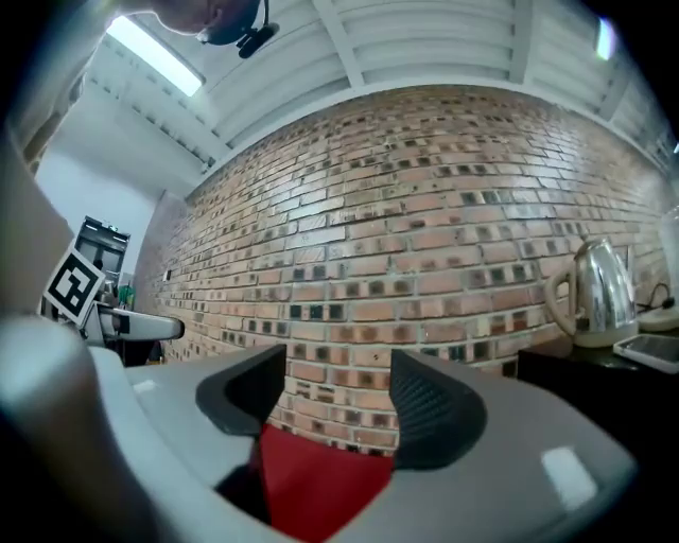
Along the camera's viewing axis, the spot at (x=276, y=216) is 64.1 cm out.
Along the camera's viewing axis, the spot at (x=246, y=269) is 62.1 cm out.
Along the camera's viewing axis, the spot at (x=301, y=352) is 44.2 cm out.
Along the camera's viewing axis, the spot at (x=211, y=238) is 84.0 cm out.
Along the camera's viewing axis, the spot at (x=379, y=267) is 43.3 cm out.
